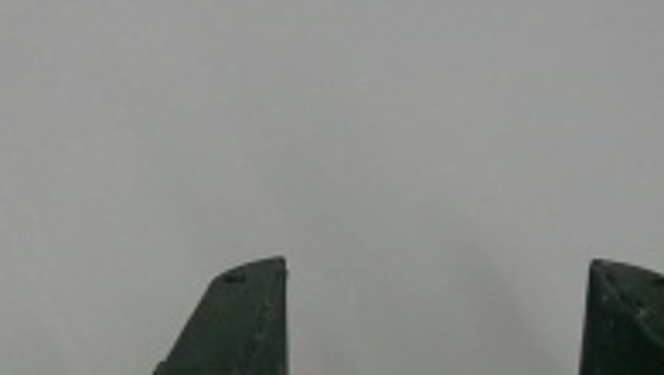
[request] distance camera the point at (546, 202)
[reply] approx. 7.9 inches
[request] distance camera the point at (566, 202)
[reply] approx. 7.9 inches
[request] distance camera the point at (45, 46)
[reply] approx. 8.0 inches
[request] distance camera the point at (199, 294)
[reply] approx. 6.9 inches
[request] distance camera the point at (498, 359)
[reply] approx. 6.9 inches
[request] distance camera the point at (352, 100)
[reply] approx. 8.2 inches
